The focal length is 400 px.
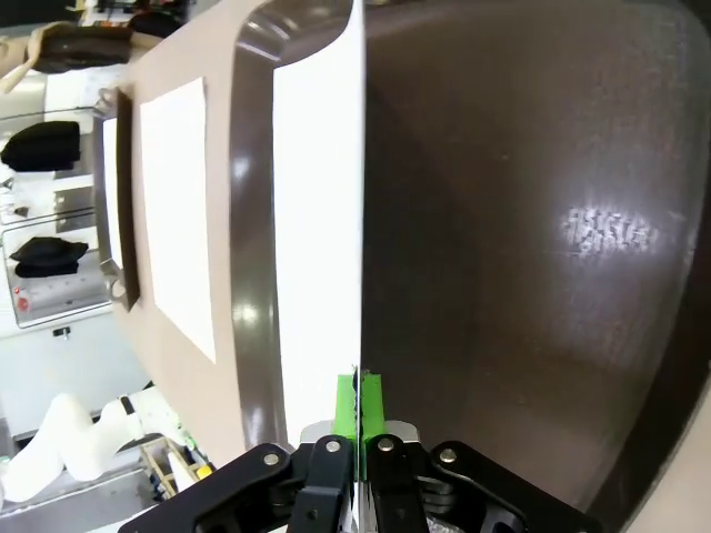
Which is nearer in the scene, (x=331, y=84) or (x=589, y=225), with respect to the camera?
(x=589, y=225)

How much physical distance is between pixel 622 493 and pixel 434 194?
0.158m

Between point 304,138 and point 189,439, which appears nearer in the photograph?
point 304,138

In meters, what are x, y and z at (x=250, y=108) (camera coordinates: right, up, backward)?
(-0.072, 0.114, -0.246)

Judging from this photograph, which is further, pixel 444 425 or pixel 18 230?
pixel 18 230

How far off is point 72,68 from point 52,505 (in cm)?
428.5

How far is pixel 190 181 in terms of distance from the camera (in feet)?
1.252

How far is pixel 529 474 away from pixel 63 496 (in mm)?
4912

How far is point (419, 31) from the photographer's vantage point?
0.521 feet

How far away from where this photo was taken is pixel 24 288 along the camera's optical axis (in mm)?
3235

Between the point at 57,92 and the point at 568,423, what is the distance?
4.358 m

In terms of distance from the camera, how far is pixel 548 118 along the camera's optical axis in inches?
5.12

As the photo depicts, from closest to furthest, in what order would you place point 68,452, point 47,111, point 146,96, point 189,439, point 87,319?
point 146,96 → point 68,452 → point 189,439 → point 47,111 → point 87,319

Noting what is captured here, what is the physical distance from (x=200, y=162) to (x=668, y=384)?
0.392m

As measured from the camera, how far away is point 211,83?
1.039ft

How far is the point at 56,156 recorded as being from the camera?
2870 millimetres

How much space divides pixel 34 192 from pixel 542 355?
4.473 meters

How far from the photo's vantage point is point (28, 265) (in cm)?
306.5

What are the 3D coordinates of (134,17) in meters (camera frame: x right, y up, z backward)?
(-1.527, 1.790, -2.019)

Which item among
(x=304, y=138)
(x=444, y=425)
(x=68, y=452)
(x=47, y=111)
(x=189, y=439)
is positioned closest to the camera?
(x=444, y=425)

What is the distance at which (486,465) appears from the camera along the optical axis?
3.70 inches

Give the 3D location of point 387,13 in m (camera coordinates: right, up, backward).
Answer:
(0.015, 0.131, -0.168)

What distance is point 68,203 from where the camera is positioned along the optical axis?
331.6 centimetres
